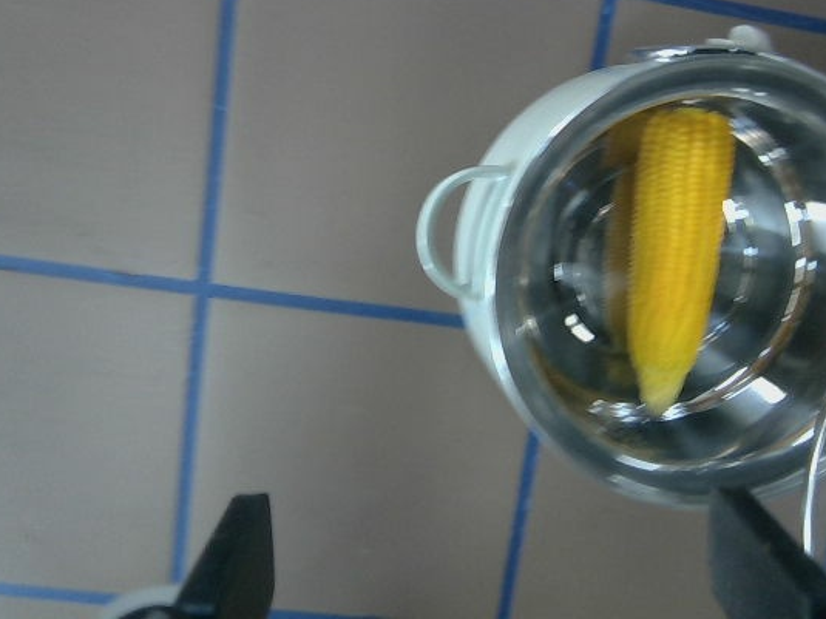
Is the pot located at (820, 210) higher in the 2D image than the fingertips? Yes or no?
Yes.
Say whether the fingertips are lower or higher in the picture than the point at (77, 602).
Higher.
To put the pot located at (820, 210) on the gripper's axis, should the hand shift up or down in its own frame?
Up.
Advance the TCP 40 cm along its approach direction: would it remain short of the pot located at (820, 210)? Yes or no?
No.
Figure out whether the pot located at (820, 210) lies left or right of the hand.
Right.
